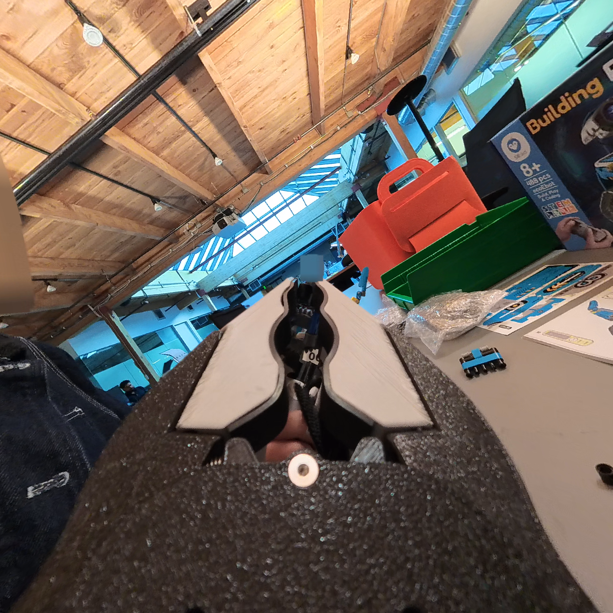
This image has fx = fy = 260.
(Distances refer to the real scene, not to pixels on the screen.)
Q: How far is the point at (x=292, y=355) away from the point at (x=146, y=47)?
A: around 3.479 m
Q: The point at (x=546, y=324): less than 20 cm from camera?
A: no
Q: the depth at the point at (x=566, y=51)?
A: around 3.215 m
